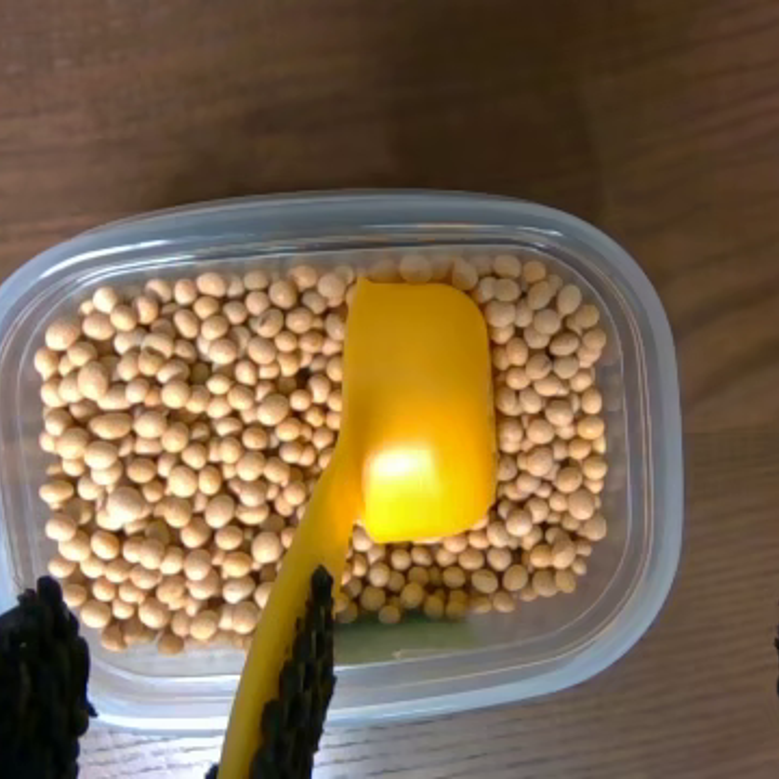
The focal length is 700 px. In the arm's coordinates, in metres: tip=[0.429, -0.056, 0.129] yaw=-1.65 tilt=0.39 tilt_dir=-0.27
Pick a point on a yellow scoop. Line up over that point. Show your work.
Yellow scoop: at (410, 472)
Where the gripper would land: (391, 529)
Gap right in the image ≈ 0.004 m
Gap up in the image ≈ 0.013 m
Image right, in the arm's axes = (cos(yaw), sin(yaw)) = (cos(-1.65), sin(-1.65)) = (-0.079, -0.997)
Image up, in the arm's axes = (-sin(yaw), cos(yaw)) = (0.997, -0.079)
Move = gap right · image right + gap up · image up = 0.004 · (-0.079, -0.997) + 0.013 · (0.997, -0.079) = (0.013, -0.005) m
Goal = tip + move = (0.429, -0.056) + (0.013, -0.005) = (0.442, -0.061) m
Length of the move = √(0.013² + (-0.005)²) = 0.014 m
Lined up to begin with (within 0.02 m)? 0.014 < 0.02, so yes
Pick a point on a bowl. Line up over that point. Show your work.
Bowl: at (420, 669)
Where the gripper would land: (391, 529)
Gap right in the image ≈ 0.008 m
Gap up in the image ≈ -0.037 m
Image right, in the arm's axes = (cos(yaw), sin(yaw)) = (cos(-1.65), sin(-1.65)) = (-0.079, -0.997)
Image up, in the arm's axes = (-sin(yaw), cos(yaw)) = (0.997, -0.079)
Move = gap right · image right + gap up · image up = 0.008 · (-0.079, -0.997) + (-0.037) · (0.997, -0.079) = (-0.038, -0.005) m
Goal = tip + move = (0.429, -0.056) + (-0.038, -0.005) = (0.391, -0.061) m
Length of the move = √((-0.038)² + (-0.005)²) = 0.038 m
Lined up to begin with (within 0.02 m)? 0.038 ≥ 0.02, so no
